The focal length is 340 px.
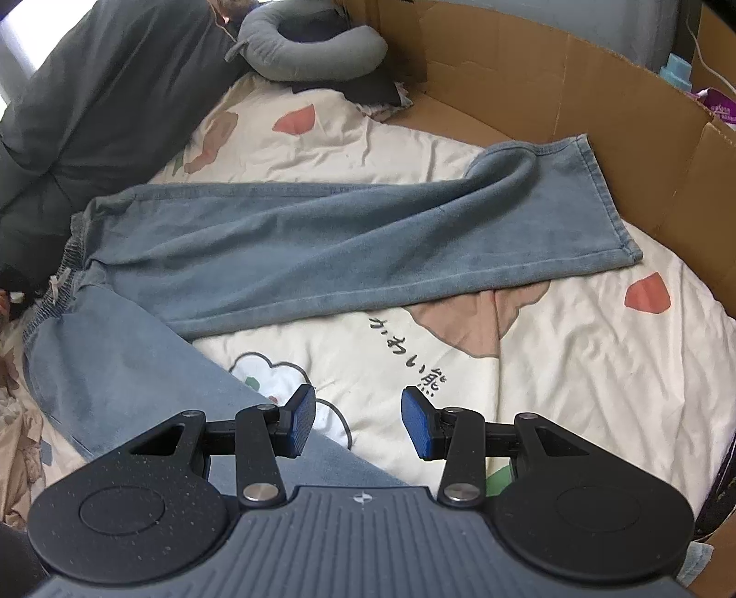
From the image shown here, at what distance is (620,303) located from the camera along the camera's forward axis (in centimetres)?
30.4

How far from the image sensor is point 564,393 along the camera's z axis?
0.907 ft

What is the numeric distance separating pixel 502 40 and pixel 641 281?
1.288 ft

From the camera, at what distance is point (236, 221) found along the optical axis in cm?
41.7

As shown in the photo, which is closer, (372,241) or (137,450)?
(137,450)

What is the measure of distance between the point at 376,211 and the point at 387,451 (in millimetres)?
255

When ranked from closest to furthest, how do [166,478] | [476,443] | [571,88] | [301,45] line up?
[166,478]
[476,443]
[571,88]
[301,45]

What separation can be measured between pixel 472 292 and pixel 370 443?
0.18 m

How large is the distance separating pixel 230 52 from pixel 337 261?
48.4 cm

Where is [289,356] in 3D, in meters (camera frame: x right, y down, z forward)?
(-0.079, 0.042, 0.345)

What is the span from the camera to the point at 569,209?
36.8cm

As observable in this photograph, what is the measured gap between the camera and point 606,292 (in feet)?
1.03

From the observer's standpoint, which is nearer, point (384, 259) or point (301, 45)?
point (384, 259)

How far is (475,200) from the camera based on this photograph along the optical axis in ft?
1.20

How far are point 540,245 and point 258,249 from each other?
1.124ft

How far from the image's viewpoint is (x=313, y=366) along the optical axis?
0.34 meters

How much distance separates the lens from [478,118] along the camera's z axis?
0.52 m

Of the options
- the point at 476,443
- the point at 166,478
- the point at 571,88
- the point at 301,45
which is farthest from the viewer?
the point at 301,45

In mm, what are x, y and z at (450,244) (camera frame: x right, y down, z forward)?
(93, -78, 363)

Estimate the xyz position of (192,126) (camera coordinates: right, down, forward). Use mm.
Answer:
(-342, -374, 539)

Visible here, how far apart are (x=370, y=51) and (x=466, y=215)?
393 mm

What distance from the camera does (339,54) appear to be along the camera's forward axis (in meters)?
0.47

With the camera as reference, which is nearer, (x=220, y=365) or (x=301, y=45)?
(x=220, y=365)
